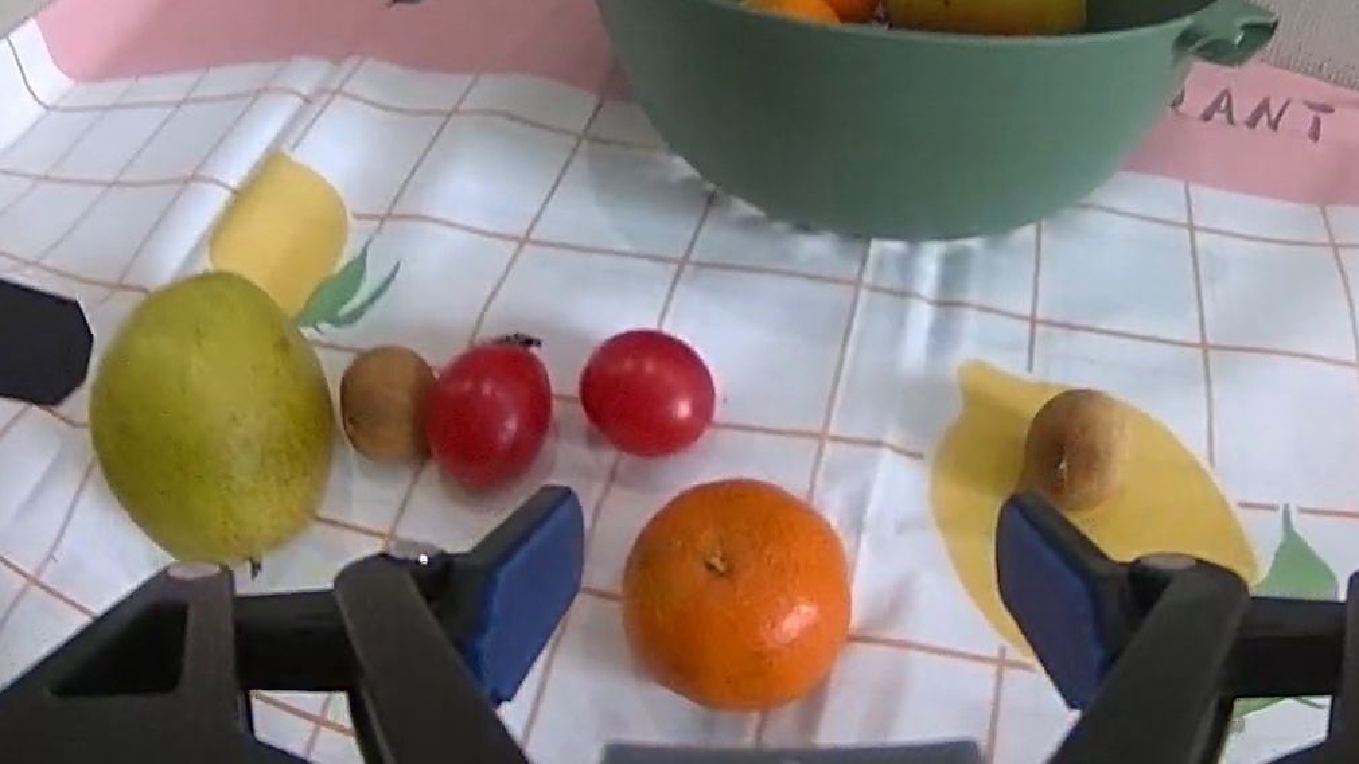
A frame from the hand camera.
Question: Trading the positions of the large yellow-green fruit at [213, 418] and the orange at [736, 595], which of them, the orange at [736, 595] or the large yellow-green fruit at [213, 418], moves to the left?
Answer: the orange

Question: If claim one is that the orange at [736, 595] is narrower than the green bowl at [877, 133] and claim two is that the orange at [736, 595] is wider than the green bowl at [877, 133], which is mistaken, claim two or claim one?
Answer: claim two

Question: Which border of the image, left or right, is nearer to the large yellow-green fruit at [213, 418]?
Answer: left

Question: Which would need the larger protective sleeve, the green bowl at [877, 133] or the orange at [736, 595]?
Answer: the green bowl

